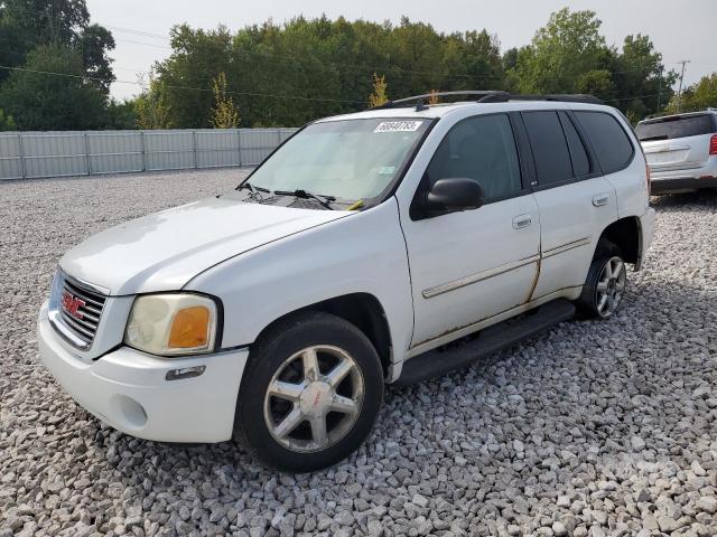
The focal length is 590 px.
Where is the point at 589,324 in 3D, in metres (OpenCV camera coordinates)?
(1.91, 0.47, 4.88)

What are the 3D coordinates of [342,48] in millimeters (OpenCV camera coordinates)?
(-1781, -24130, 64938)

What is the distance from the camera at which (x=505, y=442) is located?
321 centimetres

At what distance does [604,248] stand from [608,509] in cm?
269

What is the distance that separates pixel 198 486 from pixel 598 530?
1829 millimetres

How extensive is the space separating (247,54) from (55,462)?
192 ft

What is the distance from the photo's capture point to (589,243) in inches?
177

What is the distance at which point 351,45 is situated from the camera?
65.9 meters

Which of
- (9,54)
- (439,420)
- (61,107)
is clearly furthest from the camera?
(9,54)

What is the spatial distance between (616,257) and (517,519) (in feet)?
9.90

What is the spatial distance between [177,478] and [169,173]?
22.9 metres

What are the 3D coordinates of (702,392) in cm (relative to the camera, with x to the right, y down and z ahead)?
(215, 77, 369)

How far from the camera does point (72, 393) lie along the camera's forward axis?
2850 millimetres

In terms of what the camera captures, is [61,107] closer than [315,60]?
Yes

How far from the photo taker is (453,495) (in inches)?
110

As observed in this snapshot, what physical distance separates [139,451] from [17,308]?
11.4 feet

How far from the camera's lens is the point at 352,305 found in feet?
10.5

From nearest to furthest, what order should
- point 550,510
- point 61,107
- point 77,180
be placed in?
point 550,510
point 77,180
point 61,107

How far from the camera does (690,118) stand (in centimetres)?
1055

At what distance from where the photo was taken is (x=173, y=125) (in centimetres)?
5416

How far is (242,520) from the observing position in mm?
2617

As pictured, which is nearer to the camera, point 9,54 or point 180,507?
point 180,507

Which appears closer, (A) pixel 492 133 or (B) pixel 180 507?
(B) pixel 180 507
